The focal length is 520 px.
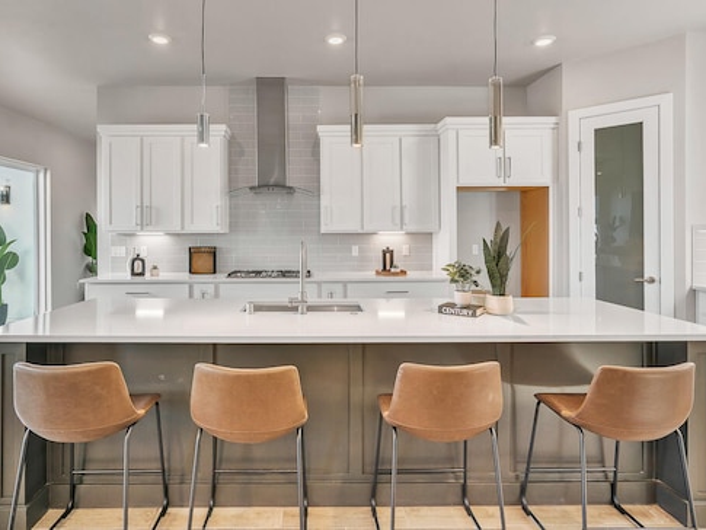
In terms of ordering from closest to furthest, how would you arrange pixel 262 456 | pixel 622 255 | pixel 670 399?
pixel 670 399 → pixel 262 456 → pixel 622 255

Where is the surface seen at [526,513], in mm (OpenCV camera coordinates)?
(808, 1164, 2483)

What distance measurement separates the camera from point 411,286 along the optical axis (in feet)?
15.8

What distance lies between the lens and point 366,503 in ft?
8.18

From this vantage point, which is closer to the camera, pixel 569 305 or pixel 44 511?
pixel 44 511

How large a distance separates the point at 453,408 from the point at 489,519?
0.78 metres

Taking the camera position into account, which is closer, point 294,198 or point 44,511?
point 44,511

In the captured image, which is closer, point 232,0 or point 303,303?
point 303,303

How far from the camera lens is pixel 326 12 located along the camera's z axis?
3.69 m

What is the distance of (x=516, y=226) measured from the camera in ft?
17.7

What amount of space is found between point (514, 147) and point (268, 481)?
3693mm

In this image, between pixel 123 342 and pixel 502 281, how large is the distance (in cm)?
186

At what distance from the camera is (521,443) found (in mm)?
2550

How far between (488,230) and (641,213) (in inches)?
53.1

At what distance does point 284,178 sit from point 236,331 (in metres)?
3.07

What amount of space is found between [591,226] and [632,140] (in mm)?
773

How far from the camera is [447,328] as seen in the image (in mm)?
2292

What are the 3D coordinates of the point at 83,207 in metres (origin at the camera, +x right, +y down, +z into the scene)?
(-4.27, -0.91, 7.99)

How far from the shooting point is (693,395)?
2223mm

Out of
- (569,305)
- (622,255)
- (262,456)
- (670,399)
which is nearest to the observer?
(670,399)

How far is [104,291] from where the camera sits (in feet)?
15.3

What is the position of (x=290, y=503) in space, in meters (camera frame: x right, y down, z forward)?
(-0.30, 1.14, 2.48)

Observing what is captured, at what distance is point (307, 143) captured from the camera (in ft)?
17.2
